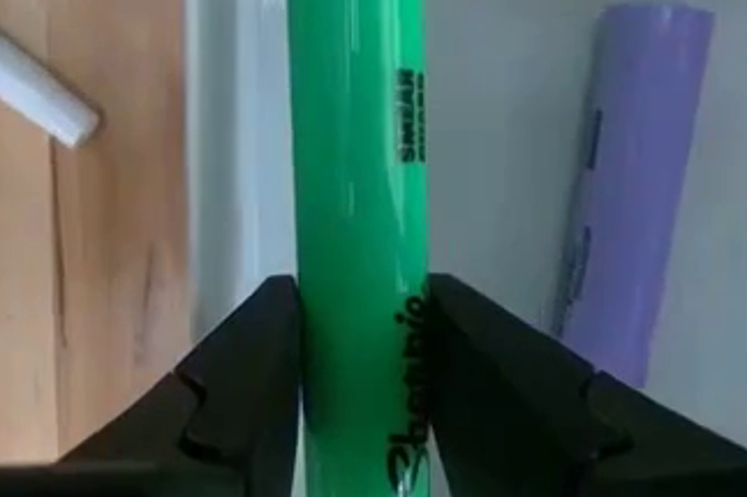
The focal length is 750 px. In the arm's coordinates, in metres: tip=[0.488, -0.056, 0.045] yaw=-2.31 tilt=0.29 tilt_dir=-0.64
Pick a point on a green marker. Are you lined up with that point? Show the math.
Green marker: pixel (357, 156)
Where the gripper would land: (367, 303)
Offset right in the picture ~ -0.003 m
Offset up in the picture ~ 0.022 m
Picture right, in the arm's axes = (cos(yaw), sin(yaw)) = (cos(-2.31), sin(-2.31)) = (-0.674, -0.739)
Picture up, in the arm's axes = (-sin(yaw), cos(yaw)) = (0.739, -0.674)
Move = offset right * picture right + offset up * picture up = -0.003 * (-0.674, -0.739) + 0.022 * (0.739, -0.674) = (0.018, -0.013) m
Target = tip + move = (0.488, -0.056) + (0.018, -0.013) = (0.506, -0.069) m
Distance to move = sqrt(0.018**2 + (-0.013)**2) = 0.022 m
Lined up (within 0.02 m)? 0.022 >= 0.02, so no
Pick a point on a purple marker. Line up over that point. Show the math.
Purple marker: pixel (625, 199)
Where the gripper would land: (367, 303)
Offset right in the picture ~ 0.049 m
Offset up in the picture ~ 0.013 m
Picture right, in the arm's axes = (cos(yaw), sin(yaw)) = (cos(-2.31), sin(-2.31)) = (-0.674, -0.739)
Picture up, in the arm's axes = (-sin(yaw), cos(yaw)) = (0.739, -0.674)
Move = offset right * picture right + offset up * picture up = 0.049 * (-0.674, -0.739) + 0.013 * (0.739, -0.674) = (-0.023, -0.045) m
Target = tip + move = (0.488, -0.056) + (-0.023, -0.045) = (0.465, -0.101) m
Distance to move = sqrt((-0.023)**2 + (-0.045)**2) = 0.051 m
Lined up before the move (within 0.02 m)? 0.051 >= 0.02, so no
